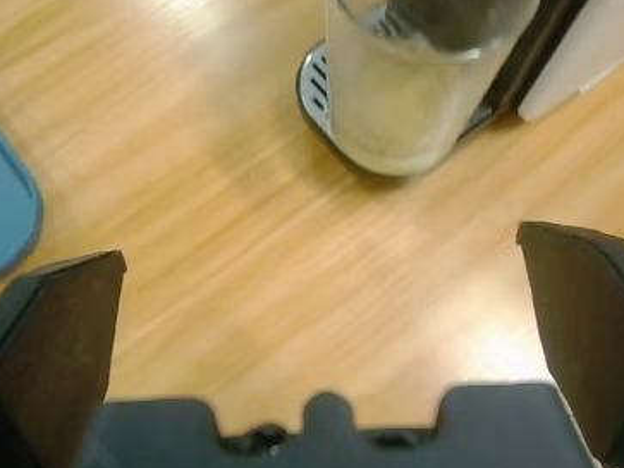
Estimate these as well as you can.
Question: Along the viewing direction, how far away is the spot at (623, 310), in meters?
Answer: about 0.082 m

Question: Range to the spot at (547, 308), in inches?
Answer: about 4.2 in

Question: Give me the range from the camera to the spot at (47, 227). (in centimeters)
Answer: about 25.8 cm

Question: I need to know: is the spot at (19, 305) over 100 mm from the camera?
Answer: no

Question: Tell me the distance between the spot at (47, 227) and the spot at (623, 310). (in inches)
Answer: about 10.0 in

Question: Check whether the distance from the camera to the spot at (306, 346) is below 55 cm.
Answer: yes

